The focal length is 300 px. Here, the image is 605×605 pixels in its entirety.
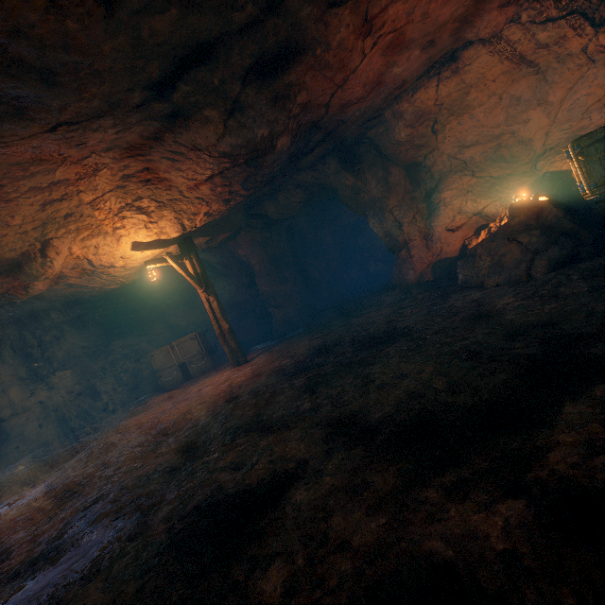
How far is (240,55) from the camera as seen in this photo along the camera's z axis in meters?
4.50

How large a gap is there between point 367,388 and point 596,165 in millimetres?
5340

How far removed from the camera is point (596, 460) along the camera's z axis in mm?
1376

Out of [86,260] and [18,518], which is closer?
[18,518]

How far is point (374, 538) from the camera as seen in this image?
64.2 inches

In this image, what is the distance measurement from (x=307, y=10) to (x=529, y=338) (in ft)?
16.8

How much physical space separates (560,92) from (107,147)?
10260 mm

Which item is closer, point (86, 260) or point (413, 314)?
point (413, 314)

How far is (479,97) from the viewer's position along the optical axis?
25.9 feet

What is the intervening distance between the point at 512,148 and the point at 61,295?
15775 millimetres

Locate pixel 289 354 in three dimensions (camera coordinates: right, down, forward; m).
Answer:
(-0.36, 1.44, 8.48)

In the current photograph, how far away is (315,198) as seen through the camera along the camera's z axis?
1259cm

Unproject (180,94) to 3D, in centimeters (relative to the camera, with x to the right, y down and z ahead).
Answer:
(-194, -330, 479)

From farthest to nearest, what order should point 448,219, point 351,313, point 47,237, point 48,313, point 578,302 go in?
1. point 48,313
2. point 351,313
3. point 448,219
4. point 47,237
5. point 578,302

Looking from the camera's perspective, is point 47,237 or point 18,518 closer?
point 18,518

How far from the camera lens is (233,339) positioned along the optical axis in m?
10.2

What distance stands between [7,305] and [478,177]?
52.5 feet

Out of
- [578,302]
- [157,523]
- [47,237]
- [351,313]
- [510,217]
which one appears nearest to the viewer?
[157,523]

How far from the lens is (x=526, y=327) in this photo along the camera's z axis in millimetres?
3477

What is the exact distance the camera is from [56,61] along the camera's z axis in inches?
130

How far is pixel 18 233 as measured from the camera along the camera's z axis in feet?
22.2

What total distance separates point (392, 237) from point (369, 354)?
683 centimetres

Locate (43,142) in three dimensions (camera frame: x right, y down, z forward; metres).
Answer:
(-4.00, -2.48, 4.68)
